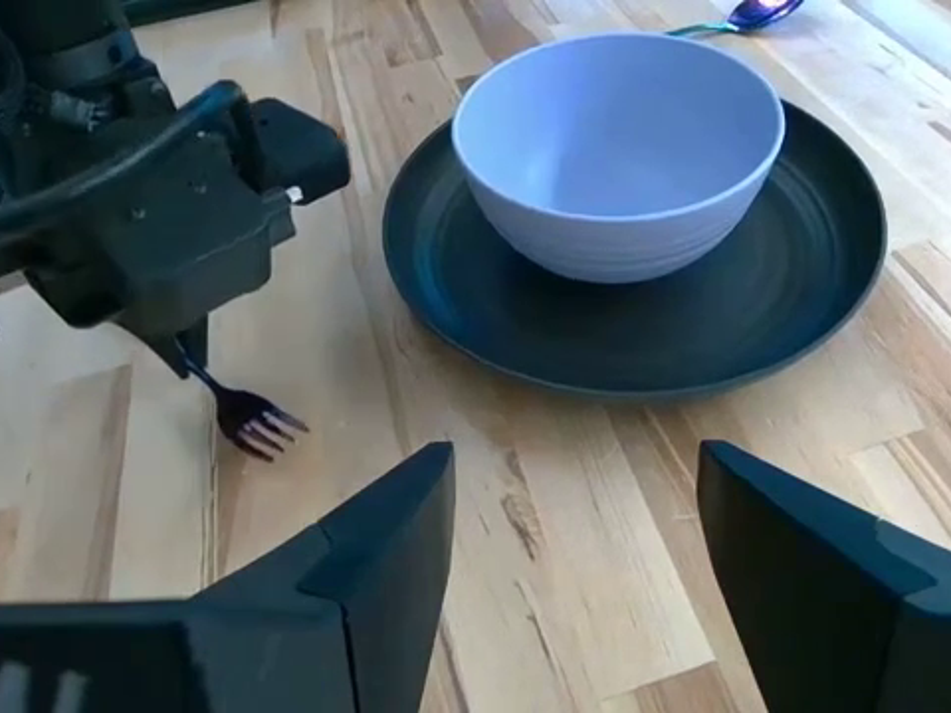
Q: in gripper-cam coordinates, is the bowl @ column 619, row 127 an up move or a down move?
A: Up.
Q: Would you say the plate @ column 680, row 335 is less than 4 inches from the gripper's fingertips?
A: No.
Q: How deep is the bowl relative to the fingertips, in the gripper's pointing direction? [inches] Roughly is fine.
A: About 11 inches.
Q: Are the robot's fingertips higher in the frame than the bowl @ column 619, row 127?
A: No.
